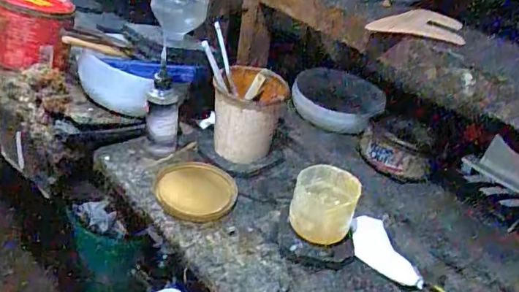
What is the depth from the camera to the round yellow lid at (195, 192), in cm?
57.8
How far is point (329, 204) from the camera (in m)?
0.50
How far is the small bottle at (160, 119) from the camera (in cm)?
61.5
